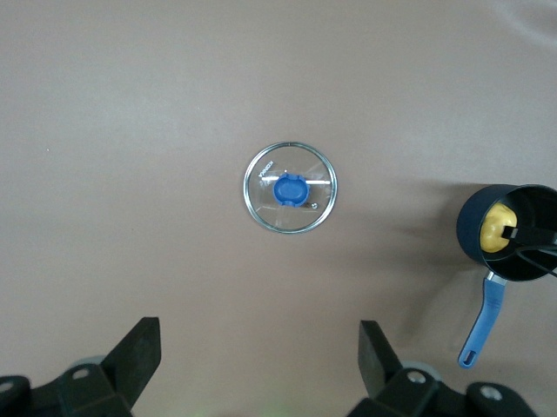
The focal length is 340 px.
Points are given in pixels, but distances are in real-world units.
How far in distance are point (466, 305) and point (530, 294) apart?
0.430 feet

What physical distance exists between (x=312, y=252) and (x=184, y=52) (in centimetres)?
43.2

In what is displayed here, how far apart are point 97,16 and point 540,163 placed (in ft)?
2.791

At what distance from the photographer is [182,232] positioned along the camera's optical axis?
0.643 metres

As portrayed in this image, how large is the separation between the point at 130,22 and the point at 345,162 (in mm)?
453

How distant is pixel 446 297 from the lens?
0.673 meters

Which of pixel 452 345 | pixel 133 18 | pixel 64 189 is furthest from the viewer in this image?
pixel 452 345

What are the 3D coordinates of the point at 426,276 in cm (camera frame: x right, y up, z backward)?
(28.7, -12.8, -66.6)

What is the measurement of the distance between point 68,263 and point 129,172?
0.718ft

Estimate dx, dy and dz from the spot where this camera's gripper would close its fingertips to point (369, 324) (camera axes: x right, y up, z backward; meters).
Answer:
(0.049, 0.013, 0.017)

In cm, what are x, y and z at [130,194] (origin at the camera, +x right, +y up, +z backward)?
(-28.3, 3.4, -63.0)

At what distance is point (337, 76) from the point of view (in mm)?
605

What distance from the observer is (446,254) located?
0.659 metres

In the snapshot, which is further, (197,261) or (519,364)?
(519,364)

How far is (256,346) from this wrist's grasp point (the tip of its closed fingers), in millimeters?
561

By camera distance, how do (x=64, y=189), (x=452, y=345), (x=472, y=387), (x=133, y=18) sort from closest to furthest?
(x=472, y=387), (x=133, y=18), (x=64, y=189), (x=452, y=345)

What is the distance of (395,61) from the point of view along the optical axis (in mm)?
602

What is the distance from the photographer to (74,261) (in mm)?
648

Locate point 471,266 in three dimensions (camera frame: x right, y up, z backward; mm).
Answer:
(376, -107, -664)

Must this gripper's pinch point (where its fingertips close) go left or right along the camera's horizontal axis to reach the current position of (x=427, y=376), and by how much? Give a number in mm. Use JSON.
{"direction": "right", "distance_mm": 56}

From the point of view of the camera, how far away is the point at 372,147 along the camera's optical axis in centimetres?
62.5

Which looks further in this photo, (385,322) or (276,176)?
(385,322)

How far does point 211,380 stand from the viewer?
693mm

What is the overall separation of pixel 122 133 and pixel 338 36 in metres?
0.426

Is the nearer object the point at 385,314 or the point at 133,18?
the point at 133,18

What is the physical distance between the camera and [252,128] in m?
0.615

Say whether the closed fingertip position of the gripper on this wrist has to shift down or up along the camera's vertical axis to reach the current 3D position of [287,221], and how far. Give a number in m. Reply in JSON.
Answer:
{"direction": "up", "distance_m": 0.045}
